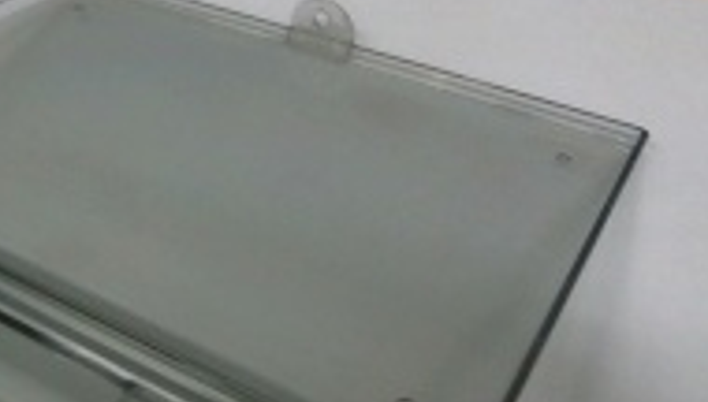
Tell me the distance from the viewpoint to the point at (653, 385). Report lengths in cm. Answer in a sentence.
The point at (653, 385) has a depth from the camera of 16.7 cm.

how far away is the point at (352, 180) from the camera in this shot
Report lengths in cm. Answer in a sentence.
From the viewpoint of this photo, the point at (352, 180) is 20.4 cm away.

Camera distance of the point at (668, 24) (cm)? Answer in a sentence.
The range from the camera to the point at (668, 24) is 23.5 cm.

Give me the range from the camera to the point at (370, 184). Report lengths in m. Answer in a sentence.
From where the picture was taken, the point at (370, 184) is about 0.203 m away.

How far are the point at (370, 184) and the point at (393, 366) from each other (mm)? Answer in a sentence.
The point at (370, 184) and the point at (393, 366) are 51 mm apart.

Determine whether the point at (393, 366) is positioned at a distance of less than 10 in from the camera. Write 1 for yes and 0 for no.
1

